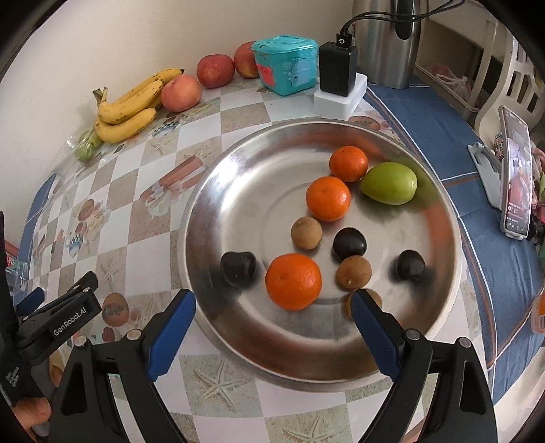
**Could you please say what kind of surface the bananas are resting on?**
A table with a checked, seashell-patterned cover.

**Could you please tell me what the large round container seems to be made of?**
It seems to be made of shiny metal, probably stainless steel.

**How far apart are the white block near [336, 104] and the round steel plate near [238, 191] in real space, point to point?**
161mm

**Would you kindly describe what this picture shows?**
A large round metal bowl holding orange, green, brown and black round items sits on a patterned tablecloth, with bananas, reddish fruit and a teal box behind it and black gripper parts in the foreground.

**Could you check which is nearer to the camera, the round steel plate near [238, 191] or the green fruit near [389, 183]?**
the green fruit

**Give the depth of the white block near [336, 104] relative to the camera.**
211mm

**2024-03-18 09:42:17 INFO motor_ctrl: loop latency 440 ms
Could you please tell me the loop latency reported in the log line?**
440 ms

